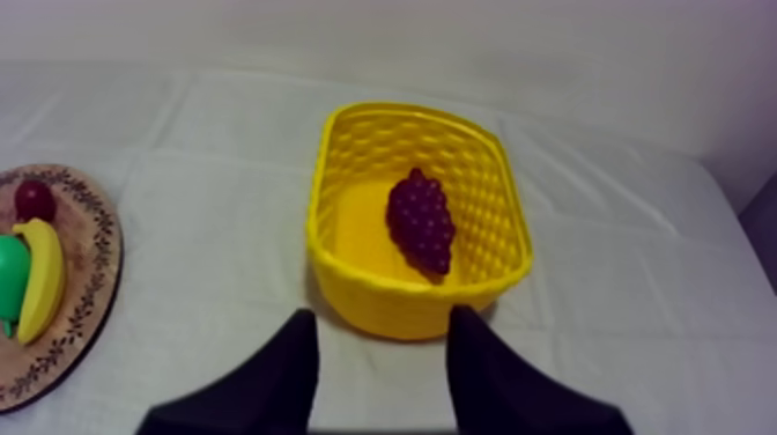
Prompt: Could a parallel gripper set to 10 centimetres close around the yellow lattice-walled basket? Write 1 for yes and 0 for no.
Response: 0

